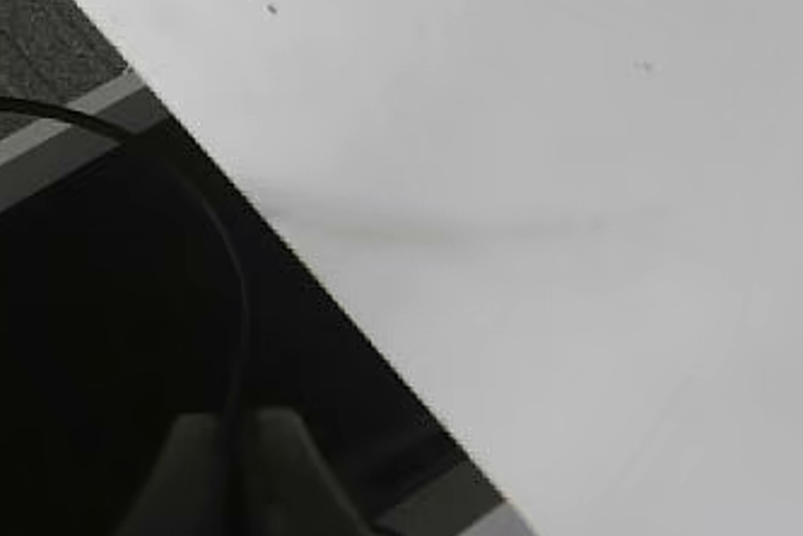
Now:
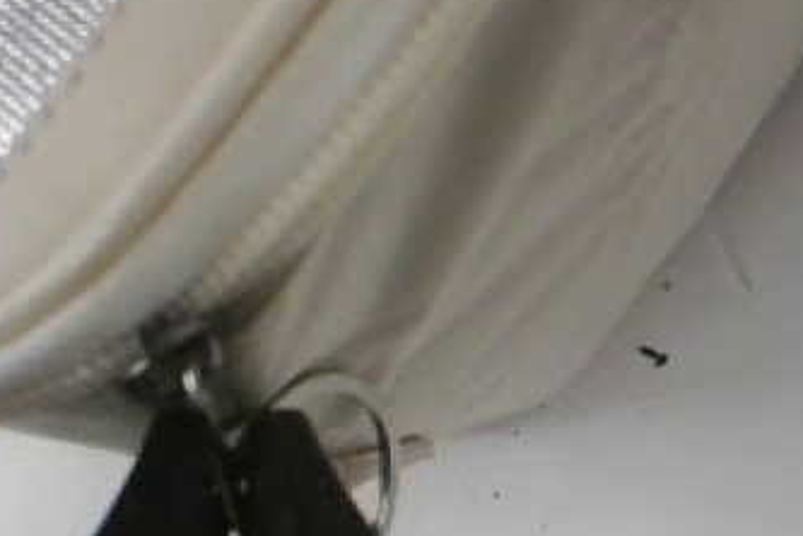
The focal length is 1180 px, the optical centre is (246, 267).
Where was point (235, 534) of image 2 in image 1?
on the gripper
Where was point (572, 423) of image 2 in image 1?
out of view
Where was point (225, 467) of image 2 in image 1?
on the gripper
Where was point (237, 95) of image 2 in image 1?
out of view
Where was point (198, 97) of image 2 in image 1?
out of view
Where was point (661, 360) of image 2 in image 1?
out of view
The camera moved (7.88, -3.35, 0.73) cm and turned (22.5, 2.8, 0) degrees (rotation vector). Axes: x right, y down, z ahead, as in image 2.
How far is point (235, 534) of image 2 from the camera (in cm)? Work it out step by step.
In image 1: it moves with the camera, so can't triangulate
Estimated depth ≈ 11.1 cm
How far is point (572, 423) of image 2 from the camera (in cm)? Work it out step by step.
In image 1: out of view, so can't triangulate
Estimated depth ≈ 20.7 cm
